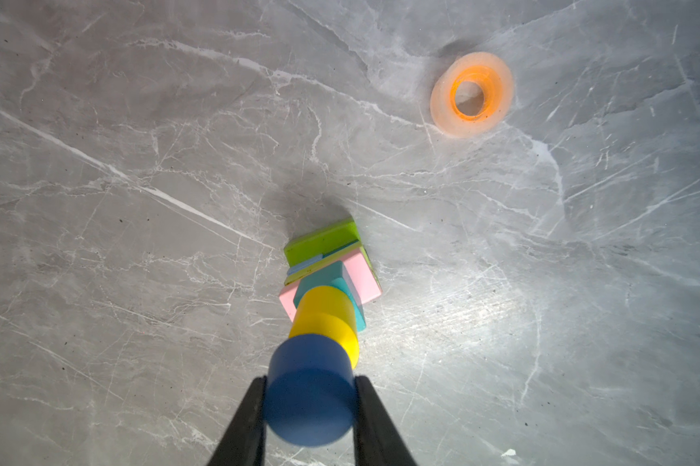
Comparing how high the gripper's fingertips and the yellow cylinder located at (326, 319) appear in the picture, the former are lower.
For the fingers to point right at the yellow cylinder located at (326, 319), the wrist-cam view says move up.
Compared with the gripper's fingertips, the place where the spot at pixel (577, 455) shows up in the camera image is lower.
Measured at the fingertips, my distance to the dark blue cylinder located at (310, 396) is 0.6 inches.
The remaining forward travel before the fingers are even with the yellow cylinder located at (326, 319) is 0.8 inches.
